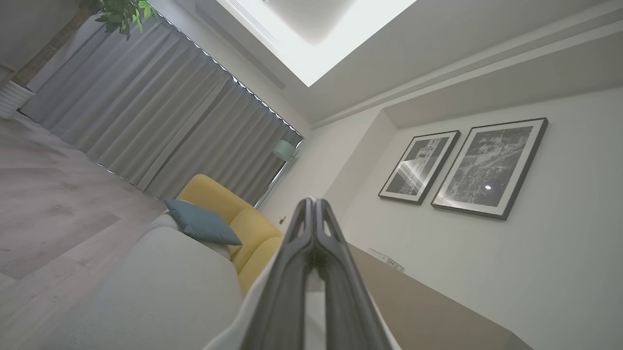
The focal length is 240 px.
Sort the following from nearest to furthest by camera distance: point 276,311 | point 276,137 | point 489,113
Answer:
point 276,311
point 489,113
point 276,137

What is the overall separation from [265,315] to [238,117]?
3912 millimetres

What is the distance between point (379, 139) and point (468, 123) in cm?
79.0

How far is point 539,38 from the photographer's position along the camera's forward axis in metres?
1.273

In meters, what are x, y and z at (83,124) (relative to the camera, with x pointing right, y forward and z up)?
(-2.877, 2.877, 0.783)

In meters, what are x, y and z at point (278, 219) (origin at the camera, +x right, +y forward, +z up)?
(-0.368, 2.618, -0.370)

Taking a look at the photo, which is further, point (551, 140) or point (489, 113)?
point (489, 113)

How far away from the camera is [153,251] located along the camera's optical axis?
101.6 centimetres

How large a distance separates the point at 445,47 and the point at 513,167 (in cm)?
112.0

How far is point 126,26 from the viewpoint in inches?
94.16

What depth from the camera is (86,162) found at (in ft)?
8.865

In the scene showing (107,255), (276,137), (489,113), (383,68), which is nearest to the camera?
(107,255)

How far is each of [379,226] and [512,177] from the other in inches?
32.59

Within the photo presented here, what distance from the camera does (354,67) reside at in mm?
2507

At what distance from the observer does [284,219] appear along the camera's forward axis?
97.40 inches

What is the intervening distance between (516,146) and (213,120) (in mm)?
3499

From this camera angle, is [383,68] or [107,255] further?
[383,68]

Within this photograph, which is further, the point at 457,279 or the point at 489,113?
the point at 489,113

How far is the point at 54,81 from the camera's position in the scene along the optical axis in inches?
107.46

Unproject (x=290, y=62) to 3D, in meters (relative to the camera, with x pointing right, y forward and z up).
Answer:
(-0.264, 2.995, 1.565)

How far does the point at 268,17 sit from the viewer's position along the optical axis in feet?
8.332

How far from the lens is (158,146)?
3.223 metres

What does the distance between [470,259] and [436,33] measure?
163.9cm
